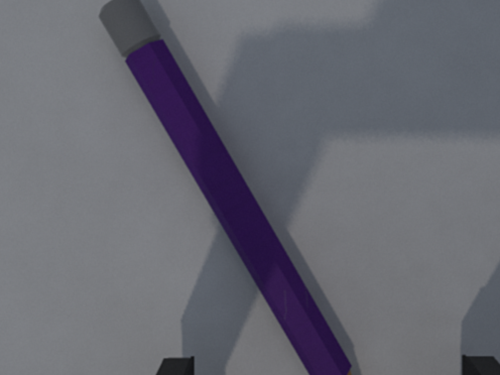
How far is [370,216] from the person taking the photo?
133 mm

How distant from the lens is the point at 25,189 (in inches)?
5.43

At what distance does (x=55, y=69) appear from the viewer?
0.133 m

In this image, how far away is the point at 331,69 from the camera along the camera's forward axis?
12.8cm

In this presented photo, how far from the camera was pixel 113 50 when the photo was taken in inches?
5.15

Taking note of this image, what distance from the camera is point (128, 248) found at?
0.139m

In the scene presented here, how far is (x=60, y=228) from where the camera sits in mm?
139

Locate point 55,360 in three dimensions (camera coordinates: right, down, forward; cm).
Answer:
(-4.7, 4.2, 14.4)

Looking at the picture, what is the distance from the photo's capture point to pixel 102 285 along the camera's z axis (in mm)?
140

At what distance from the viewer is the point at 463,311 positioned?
0.136m

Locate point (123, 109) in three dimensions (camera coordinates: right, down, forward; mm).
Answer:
(-29, -18, 133)

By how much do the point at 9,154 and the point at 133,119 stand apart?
0.100 feet

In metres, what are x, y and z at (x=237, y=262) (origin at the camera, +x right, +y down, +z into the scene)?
(-0.003, 0.018, 0.137)

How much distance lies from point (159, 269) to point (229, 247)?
0.018 metres
